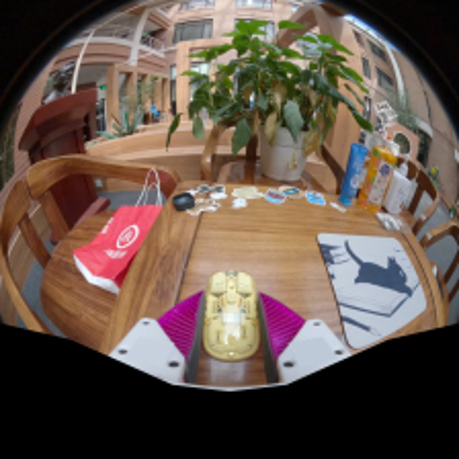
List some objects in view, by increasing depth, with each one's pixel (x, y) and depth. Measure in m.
blue can: [357, 154]; 0.301 m
black earbud case: [185, 199]; 0.330 m
sticker: [201, 205]; 0.346 m
sticker: [238, 203]; 0.359 m
red paper bag: [105, 261]; 0.375 m
sticker: [271, 195]; 0.389 m
sticker: [312, 197]; 0.395 m
sticker: [251, 191]; 0.399 m
sticker: [291, 193]; 0.402 m

